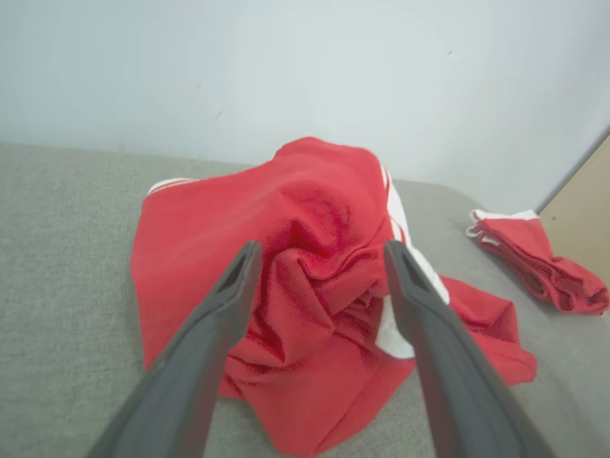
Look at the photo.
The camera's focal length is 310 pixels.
From where this photo was taken, how far away is point [316, 369]?
Answer:
~14.5cm
From where this photo was taken, how far away is point [518, 91]?
Answer:
~69.1cm
From where this photo was taken, how far away is point [119, 387]?
Answer:
~13.3cm
From where this photo was taken, how far away is point [518, 76]?
Answer:
~66.3cm
From where this photo was taken, how far away is point [222, 139]?
Answer:
~49.7cm
From where this photo was taken, how far away is point [65, 327]?
Answer:
~14.4cm
How far off is point [222, 139] from point [65, 327]?
Answer:
~40.0cm
